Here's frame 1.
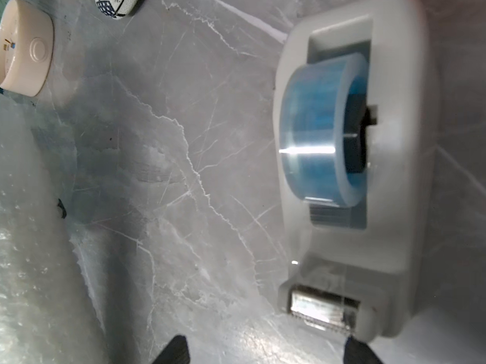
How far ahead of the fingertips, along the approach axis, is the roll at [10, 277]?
around 0.062 m
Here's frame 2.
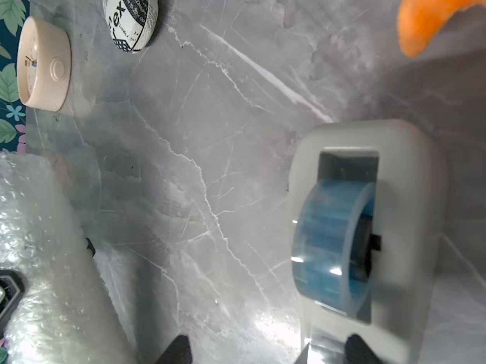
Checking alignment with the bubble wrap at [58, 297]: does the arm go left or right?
left
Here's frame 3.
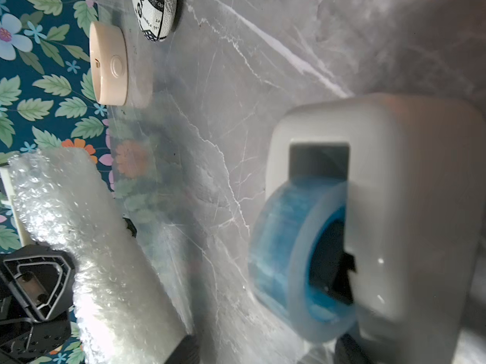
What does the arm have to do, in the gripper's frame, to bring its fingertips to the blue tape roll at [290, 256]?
right: 0.008 m, then up: 0.046 m, then back: 0.008 m
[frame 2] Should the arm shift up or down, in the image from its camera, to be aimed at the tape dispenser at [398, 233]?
up
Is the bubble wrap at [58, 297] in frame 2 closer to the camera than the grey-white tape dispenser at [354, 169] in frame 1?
no
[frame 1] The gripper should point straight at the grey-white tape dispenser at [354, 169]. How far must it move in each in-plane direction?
right: 0.032 m, then up: 0.058 m
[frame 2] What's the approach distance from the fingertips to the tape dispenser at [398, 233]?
around 0.012 m
